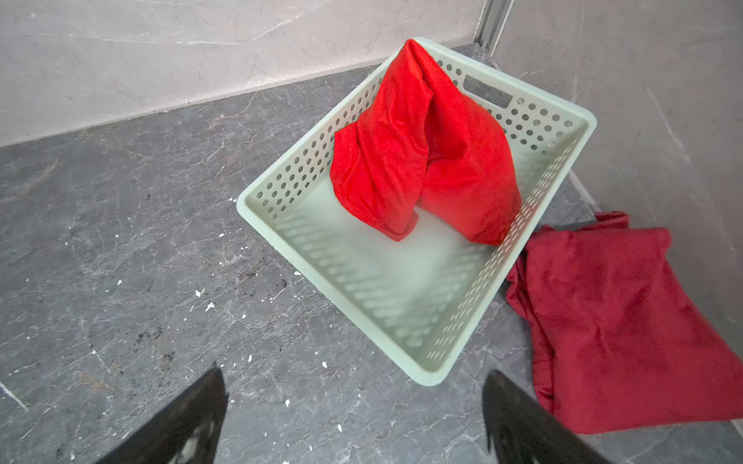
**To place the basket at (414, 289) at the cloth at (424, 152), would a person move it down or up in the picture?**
up

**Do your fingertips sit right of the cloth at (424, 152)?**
No

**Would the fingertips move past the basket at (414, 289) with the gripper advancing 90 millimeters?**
No

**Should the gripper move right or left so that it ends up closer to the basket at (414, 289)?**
right

